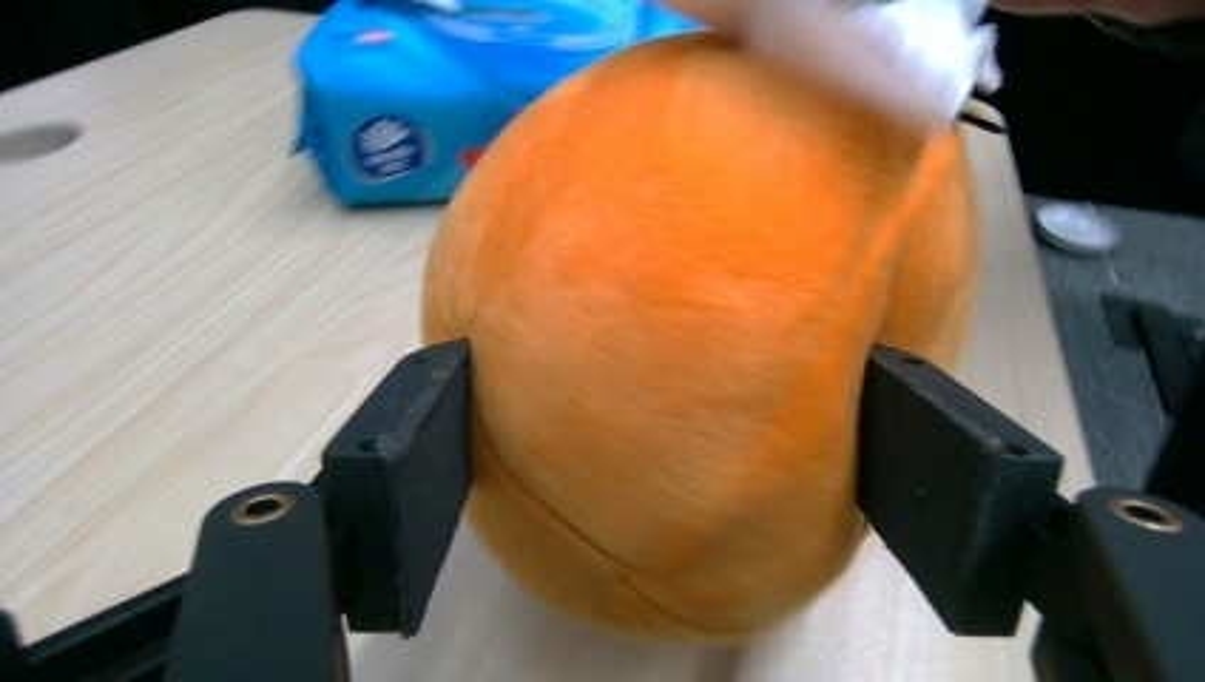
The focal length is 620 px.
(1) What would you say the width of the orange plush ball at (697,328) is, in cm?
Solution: approx. 7.1 cm
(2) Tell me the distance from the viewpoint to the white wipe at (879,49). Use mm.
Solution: approx. 102 mm
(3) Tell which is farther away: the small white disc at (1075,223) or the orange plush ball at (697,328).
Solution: the small white disc
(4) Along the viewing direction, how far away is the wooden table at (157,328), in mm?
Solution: approx. 228 mm
